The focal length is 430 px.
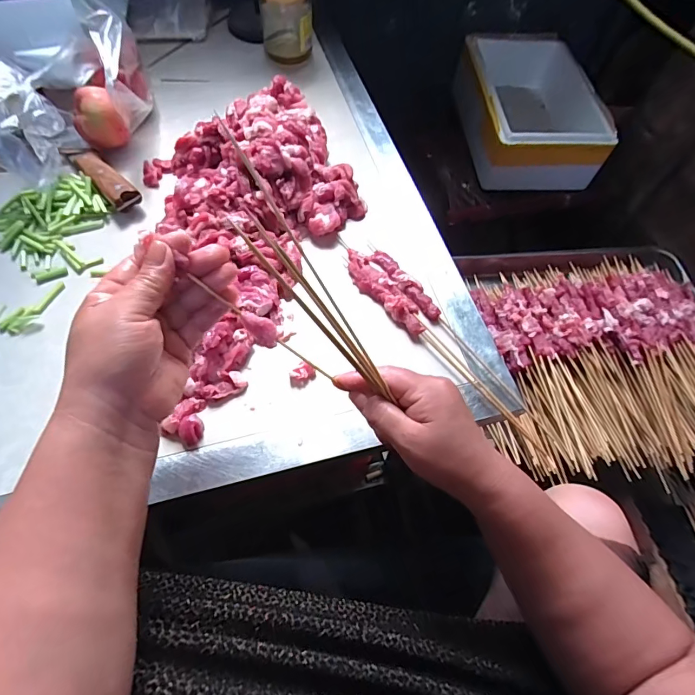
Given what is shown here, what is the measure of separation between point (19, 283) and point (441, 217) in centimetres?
69.0

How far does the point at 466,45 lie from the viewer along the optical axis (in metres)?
0.912

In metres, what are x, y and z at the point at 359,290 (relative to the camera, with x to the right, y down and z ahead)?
(0.013, -0.062, 0.468)

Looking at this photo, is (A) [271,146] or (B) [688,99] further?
(B) [688,99]

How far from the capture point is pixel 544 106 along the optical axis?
960mm

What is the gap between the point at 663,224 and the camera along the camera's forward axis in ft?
2.792

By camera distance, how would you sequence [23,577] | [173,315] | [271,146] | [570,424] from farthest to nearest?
[570,424] → [271,146] → [173,315] → [23,577]

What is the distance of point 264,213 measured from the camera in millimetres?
470

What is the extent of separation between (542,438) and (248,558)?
57.0 centimetres

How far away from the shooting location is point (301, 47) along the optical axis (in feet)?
2.173

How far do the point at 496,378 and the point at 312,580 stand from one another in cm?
59.9

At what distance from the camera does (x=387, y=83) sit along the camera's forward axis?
92.1cm

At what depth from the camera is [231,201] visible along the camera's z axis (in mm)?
467

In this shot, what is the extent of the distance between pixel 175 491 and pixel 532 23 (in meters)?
1.155

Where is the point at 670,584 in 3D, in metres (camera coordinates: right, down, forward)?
(0.428, 0.314, 0.565)

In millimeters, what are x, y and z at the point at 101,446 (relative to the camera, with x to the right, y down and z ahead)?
(-139, 56, 240)

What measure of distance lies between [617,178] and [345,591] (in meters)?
1.010

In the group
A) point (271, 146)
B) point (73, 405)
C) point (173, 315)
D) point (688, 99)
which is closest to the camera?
point (73, 405)

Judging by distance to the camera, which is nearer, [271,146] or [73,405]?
[73,405]

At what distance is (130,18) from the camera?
0.682 metres

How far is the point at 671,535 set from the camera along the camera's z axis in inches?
24.11

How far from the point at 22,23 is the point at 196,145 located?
318 millimetres

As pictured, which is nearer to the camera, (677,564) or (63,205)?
(63,205)
